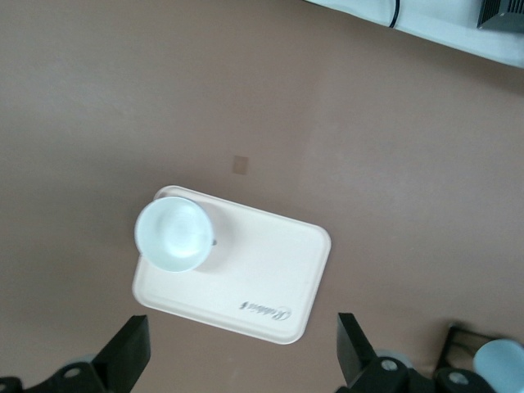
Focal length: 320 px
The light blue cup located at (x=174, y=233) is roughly 11.9 centimeters across.
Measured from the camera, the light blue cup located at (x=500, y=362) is 51.4 centimeters away.
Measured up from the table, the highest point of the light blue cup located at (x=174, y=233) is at 5.7 centimeters.
